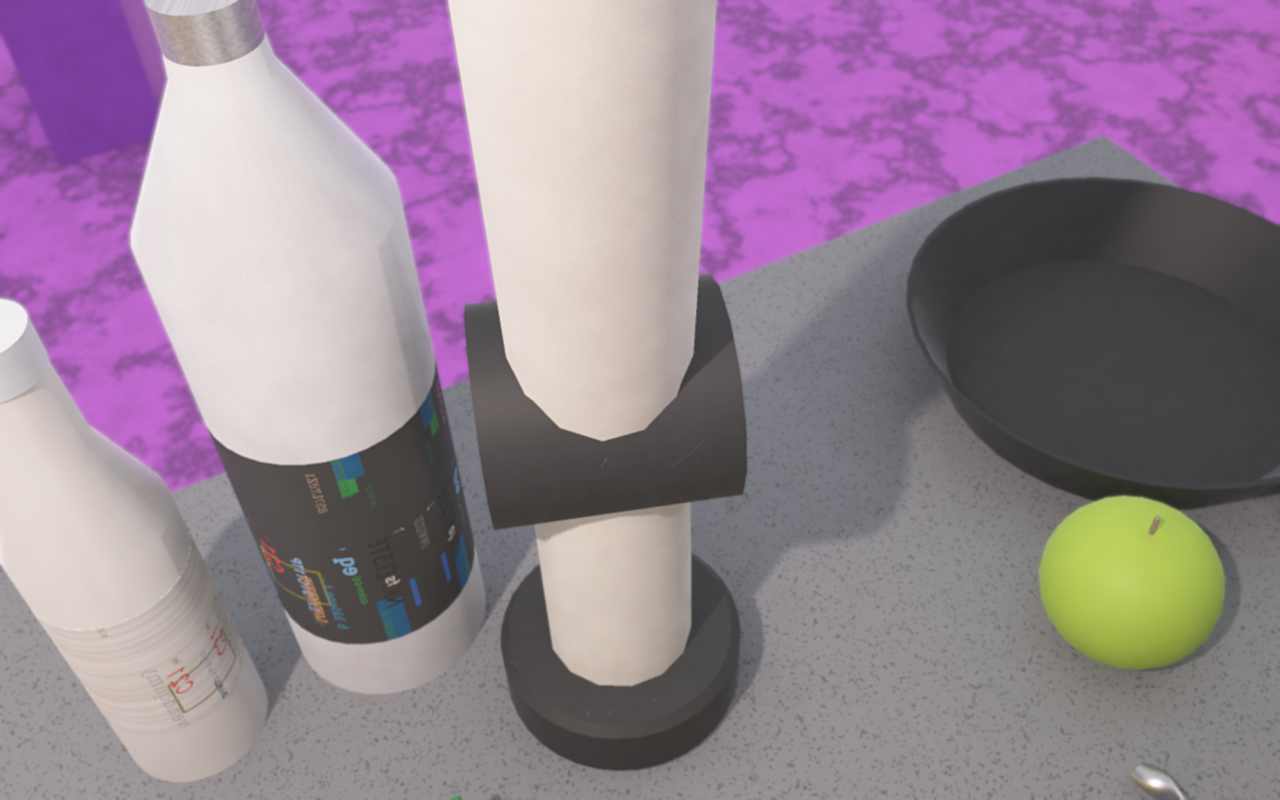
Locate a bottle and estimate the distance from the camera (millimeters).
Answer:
(117, 576), 417 millimeters

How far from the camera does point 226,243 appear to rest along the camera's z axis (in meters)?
0.366

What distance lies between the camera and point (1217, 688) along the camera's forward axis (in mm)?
527

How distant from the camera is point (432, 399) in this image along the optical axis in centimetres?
45.5

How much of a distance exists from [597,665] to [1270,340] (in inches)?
17.07

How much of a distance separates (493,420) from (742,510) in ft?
0.822

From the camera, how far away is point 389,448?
1.440 ft

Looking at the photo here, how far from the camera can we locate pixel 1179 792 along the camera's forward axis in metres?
0.483

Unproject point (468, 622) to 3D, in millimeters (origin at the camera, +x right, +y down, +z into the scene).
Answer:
(-77, 100, 544)

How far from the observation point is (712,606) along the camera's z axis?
0.523 m

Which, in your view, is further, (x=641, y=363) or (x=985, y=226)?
(x=985, y=226)

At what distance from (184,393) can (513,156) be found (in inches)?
73.17

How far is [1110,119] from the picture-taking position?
8.088 feet

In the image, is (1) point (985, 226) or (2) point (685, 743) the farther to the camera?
(1) point (985, 226)

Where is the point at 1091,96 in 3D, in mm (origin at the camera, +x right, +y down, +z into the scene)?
(943, -634, 2526)

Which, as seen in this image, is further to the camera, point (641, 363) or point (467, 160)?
point (467, 160)

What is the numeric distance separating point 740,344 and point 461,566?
239mm

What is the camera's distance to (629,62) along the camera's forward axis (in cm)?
25.5
